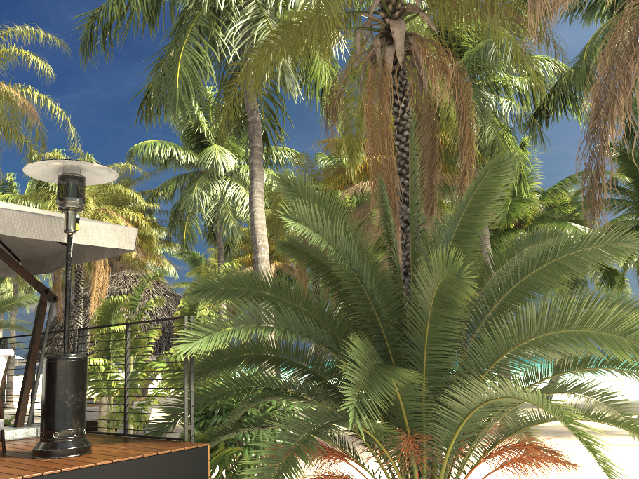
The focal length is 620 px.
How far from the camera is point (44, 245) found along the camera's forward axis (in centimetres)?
674

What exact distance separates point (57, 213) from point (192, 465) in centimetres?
266

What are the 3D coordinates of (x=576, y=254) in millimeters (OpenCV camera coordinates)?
(2339, 134, 5604)

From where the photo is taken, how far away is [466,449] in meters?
6.10

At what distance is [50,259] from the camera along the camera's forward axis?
693 centimetres

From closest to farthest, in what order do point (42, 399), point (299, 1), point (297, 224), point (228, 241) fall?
point (42, 399), point (297, 224), point (299, 1), point (228, 241)

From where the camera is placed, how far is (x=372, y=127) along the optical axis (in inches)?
334

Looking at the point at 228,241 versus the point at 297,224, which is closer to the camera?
the point at 297,224

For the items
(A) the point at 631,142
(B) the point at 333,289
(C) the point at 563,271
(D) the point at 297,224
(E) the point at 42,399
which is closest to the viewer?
(E) the point at 42,399

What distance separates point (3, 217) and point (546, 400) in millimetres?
4321

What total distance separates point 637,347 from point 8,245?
632 cm

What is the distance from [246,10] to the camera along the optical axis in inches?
561

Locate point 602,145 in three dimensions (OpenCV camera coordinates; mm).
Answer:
(2862, -949, 6217)

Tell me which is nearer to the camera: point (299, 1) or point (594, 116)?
point (594, 116)

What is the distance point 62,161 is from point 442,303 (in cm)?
320

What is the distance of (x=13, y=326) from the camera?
62.7 ft

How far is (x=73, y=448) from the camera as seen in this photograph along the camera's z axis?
445cm

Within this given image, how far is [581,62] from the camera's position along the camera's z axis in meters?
16.7

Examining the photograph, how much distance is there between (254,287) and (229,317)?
1.33m

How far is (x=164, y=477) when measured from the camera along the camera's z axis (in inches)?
176

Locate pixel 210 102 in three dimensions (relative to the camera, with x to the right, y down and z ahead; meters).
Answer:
(-5.57, -6.97, 31.77)

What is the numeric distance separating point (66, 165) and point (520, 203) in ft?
69.5

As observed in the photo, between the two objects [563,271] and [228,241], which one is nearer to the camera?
[563,271]
